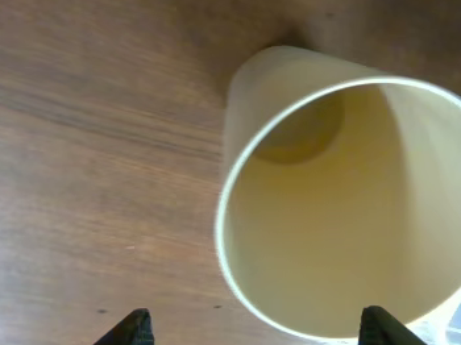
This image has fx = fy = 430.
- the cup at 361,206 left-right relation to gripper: right
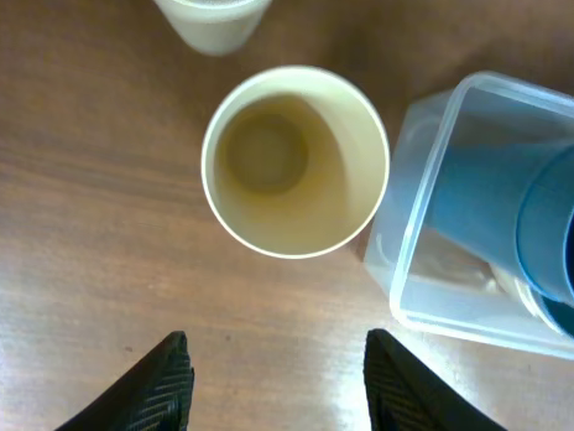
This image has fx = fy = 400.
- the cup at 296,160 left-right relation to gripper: right
